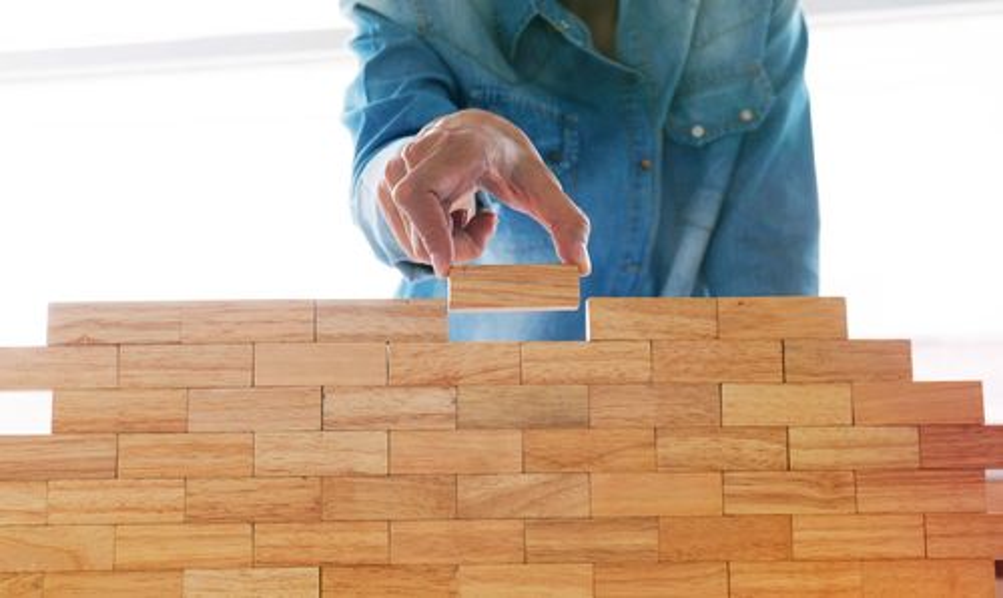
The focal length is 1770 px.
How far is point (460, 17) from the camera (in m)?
1.203
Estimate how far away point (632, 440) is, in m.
0.985
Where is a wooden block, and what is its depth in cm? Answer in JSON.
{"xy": [183, 546], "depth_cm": 97.2}
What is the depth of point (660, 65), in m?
1.243
